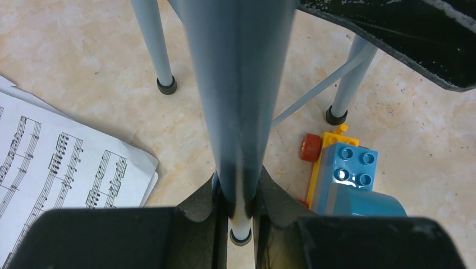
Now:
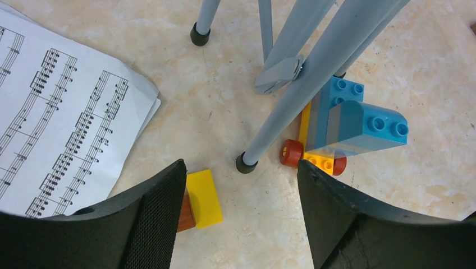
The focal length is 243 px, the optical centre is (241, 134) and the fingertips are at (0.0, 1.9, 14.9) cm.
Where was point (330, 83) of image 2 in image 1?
[335, 149]
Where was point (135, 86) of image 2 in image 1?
[133, 163]
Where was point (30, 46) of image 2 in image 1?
[45, 131]
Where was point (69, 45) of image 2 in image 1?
[76, 128]
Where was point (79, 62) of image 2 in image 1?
[84, 143]
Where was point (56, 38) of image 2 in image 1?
[65, 122]
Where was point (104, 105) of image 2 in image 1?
[107, 182]
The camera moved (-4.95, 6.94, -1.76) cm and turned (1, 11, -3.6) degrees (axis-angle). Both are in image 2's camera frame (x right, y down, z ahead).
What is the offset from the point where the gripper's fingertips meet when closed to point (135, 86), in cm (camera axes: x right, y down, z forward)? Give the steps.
Match in image 1: (133, 163)
Lens distortion: small
Without the rotation = (133, 163) rotated by (-1, -11, 3.6) degrees = (69, 162)
Shift in y = 162 − 86 = 76 px
Pixels from centre = 162 − 134 = 28 px
Depth = (focal length × move down − pixels from centre × move ahead) / shift = (243 × 6.94 − 28 × (-1.76)) / 76 = (1686.42 − (-49.28)) / 76 = 1735.7 / 76 = 22.8 cm
Right of the camera = (x − centre x) × depth / focal length = (135 − 241) × 22.8 / 243 = -9.9 cm
Down from the camera = (y − centre y) × depth / focal length = (86 − 134) × 22.8 / 243 = -4.5 cm
From the fingertips = (right, down, depth) − fingertips = (-9.9, -4.5, 22.8) − (0.0, 1.9, 14.9) = (-9.9, -6.4, 7.9) cm
Would the fingertips close on that exact spot? no
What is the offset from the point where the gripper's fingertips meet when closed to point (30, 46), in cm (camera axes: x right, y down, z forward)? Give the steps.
Match in image 1: (45, 131)
Lens distortion: small
Without the rotation = (45, 131) rotated by (-1, -11, 3.6) degrees = (-47, 119)
Shift in x = -47 − 30 = -77 px
Pixels from centre = -47 − 241 = -288 px
Depth = (focal length × move right − pixels from centre × move ahead) / shift = (243 × (-4.95) − (-288) × (-1.76)) / (-77) = (-1202.85 − 506.88) / (-77) = -1709.73 / (-77) = 22.2 cm
Right of the camera ≈ -19.6 cm
Down from the camera ≈ -8.2 cm
From the fingertips = (right, down, depth) − fingertips = (-19.6, -8.2, 22.2) − (0.0, 1.9, 14.9) = (-19.6, -10.1, 7.3) cm
Would the fingertips close on that exact spot? no
